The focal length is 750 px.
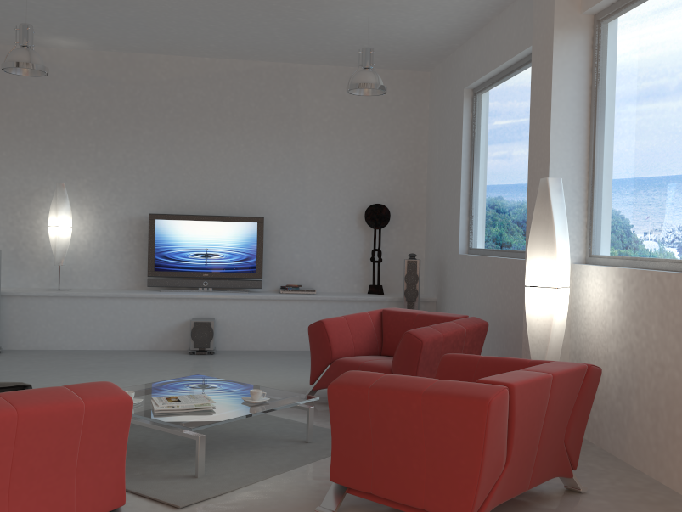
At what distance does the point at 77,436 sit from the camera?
3.09m

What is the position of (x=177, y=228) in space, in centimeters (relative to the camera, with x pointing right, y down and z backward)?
(-194, -32, -901)

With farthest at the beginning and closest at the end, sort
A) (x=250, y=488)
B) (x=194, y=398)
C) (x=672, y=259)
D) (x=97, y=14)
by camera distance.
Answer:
1. (x=97, y=14)
2. (x=194, y=398)
3. (x=672, y=259)
4. (x=250, y=488)

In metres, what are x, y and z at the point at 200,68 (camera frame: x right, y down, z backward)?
(-1.71, -2.29, -9.24)

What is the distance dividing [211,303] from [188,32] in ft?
9.90

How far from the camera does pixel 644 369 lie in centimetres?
445

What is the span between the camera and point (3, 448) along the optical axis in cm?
280

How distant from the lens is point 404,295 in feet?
28.6

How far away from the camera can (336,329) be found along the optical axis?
19.9 feet

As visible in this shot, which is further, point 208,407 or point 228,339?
point 228,339

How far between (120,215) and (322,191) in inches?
97.4

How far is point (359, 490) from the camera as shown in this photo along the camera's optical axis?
11.8ft

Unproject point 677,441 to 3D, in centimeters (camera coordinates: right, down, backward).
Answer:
(185, 102, -410)

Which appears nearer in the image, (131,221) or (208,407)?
(208,407)

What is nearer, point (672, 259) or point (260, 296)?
point (672, 259)

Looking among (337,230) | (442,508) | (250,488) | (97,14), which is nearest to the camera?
(442,508)

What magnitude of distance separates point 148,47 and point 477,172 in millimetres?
4108

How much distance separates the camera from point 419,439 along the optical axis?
132 inches

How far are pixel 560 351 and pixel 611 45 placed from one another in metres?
2.15

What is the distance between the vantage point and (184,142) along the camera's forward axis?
923cm

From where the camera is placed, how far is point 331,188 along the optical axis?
374 inches

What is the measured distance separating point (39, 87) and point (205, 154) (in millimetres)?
2074

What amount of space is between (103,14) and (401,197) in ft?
13.5
